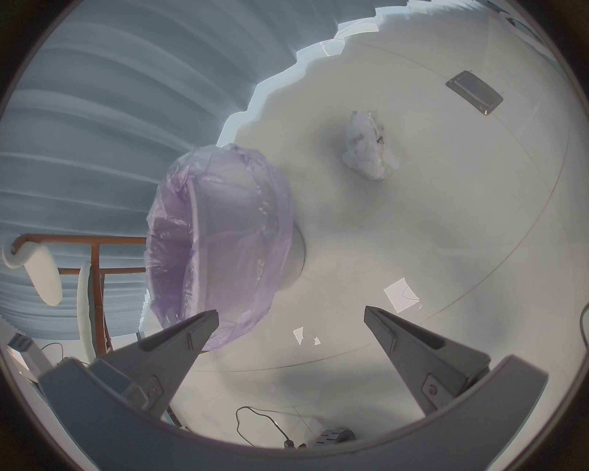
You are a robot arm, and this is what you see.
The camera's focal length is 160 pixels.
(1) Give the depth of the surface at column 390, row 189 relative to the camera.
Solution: 25.3 cm
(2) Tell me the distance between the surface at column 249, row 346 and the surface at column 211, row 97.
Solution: 81.9 cm
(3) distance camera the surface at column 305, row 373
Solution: 30.8 cm
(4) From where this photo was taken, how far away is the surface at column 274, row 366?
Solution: 35.8 cm
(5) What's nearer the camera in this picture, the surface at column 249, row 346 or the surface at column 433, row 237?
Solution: The surface at column 433, row 237
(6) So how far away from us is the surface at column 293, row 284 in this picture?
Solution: 34.6 cm
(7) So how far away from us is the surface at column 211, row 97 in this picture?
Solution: 39.7 cm
